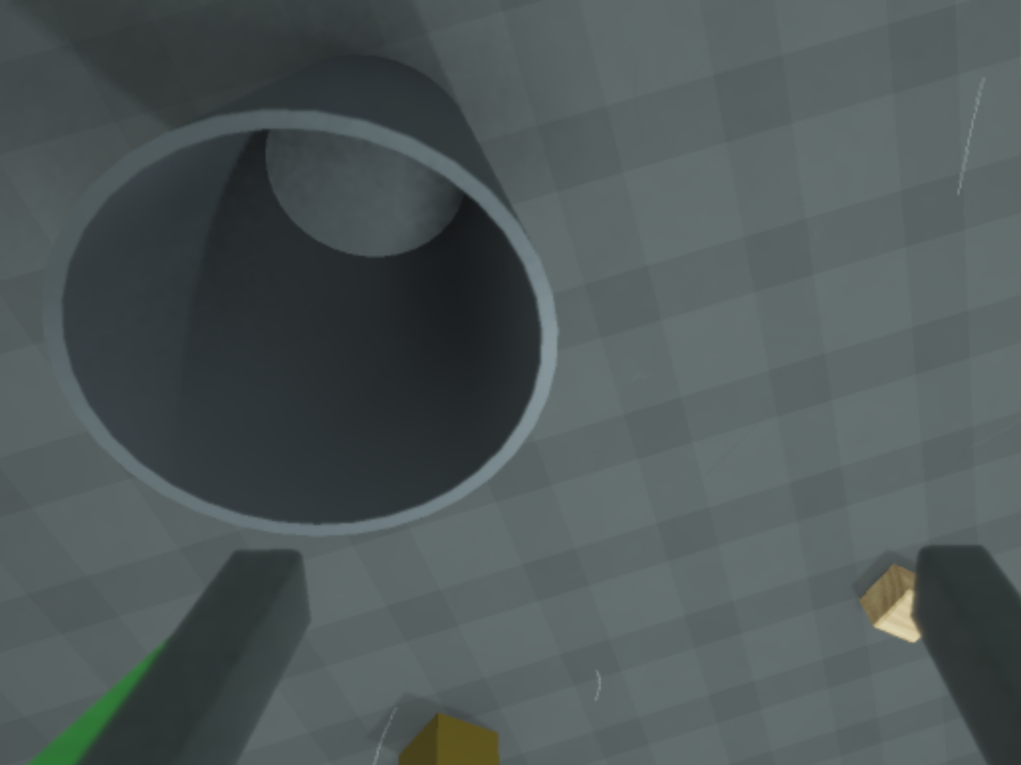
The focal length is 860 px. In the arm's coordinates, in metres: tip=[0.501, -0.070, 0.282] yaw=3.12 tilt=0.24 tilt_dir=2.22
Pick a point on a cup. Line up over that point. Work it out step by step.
Cup: pixel (306, 306)
Spot straight below the gripper: (518, 132)
Error right in the picture ~ -0.061 m
Error up in the picture ~ -0.034 m
Picture right, in the arm's axes = (cos(yaw), sin(yaw)) = (cos(3.12), sin(3.12)) = (-1.000, 0.022)
Picture up, in the arm's axes = (-sin(yaw), cos(yaw)) = (-0.022, -1.000)
Move = error right * picture right + error up * picture up = -0.061 * (-1.000, 0.022) + (-0.034) * (-0.022, -1.000) = (0.062, 0.033) m
Target = tip + move = (0.501, -0.070) + (0.062, 0.033) = (0.563, -0.037) m
Length of the move = sqrt(0.062**2 + 0.033**2) = 0.070 m
Lined up to begin with (within 0.02 m)? 0.070 >= 0.02, so no
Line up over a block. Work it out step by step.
Block: pixel (893, 603)
Spot straight below the gripper: (518, 132)
Error right in the picture ~ 0.145 m
Error up in the picture ~ -0.204 m
Picture right, in the arm's axes = (cos(yaw), sin(yaw)) = (cos(3.12), sin(3.12)) = (-1.000, 0.022)
Picture up, in the arm's axes = (-sin(yaw), cos(yaw)) = (-0.022, -1.000)
Move = error right * picture right + error up * picture up = 0.145 * (-1.000, 0.022) + (-0.204) * (-0.022, -1.000) = (-0.141, 0.207) m
Target = tip + move = (0.501, -0.070) + (-0.141, 0.207) = (0.360, 0.137) m
Length of the move = sqrt((-0.141)**2 + 0.207**2) = 0.250 m
Lined up to begin with (within 0.02 m)? 0.250 >= 0.02, so no
